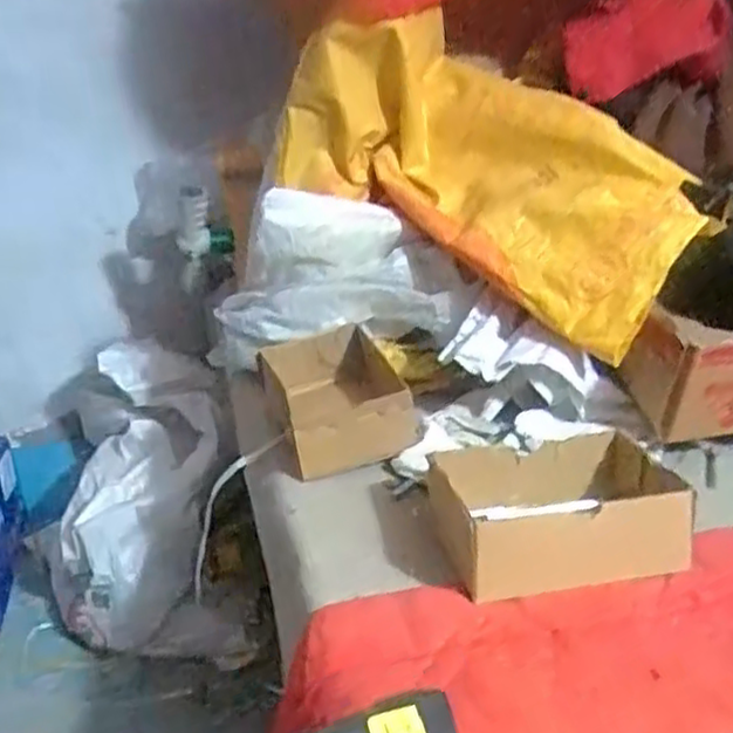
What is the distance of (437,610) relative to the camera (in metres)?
0.61

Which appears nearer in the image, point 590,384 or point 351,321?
point 590,384

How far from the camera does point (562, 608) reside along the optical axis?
0.60 m

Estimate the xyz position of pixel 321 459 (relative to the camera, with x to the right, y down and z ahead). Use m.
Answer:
(-0.044, 0.091, 0.796)

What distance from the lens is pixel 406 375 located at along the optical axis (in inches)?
38.07

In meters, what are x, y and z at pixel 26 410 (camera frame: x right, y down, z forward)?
(-0.595, 0.077, 1.431)

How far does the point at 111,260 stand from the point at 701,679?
1.18 m

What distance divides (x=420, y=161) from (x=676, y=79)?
0.38 m

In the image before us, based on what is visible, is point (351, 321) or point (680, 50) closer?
point (351, 321)

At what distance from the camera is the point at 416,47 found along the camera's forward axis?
943mm

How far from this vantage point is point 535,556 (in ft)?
2.08

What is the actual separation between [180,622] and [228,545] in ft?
0.41

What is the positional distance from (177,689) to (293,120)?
29.28 inches

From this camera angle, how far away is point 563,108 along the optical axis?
3.277 ft

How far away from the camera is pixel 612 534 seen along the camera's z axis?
2.053 feet

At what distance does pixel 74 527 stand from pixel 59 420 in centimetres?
38.6

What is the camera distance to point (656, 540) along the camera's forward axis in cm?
62.5

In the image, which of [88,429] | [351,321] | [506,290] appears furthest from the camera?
[88,429]

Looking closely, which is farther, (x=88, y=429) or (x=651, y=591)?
(x=88, y=429)

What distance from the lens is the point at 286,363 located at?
36.67 inches

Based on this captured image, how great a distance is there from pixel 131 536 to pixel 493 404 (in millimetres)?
523

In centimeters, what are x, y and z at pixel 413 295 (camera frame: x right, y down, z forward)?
(5.2, -7.8, 89.8)

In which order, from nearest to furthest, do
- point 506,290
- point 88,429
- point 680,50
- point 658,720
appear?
1. point 658,720
2. point 506,290
3. point 680,50
4. point 88,429
